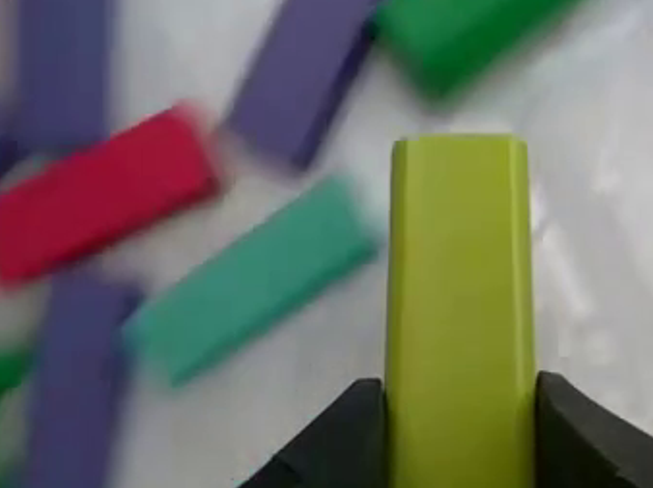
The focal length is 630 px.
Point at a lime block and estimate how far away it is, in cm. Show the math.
Position in the image: (456, 342)
Edge pixels: (385, 366), (534, 366)
Apparent span = 534 - 385 = 149 px
Actual span ~ 2.3 cm
Depth = focal length * actual span / apparent span = 630 * 2.3 / 149 = 9.7 cm
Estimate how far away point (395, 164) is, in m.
0.11
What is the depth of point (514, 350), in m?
0.10
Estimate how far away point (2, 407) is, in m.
0.20
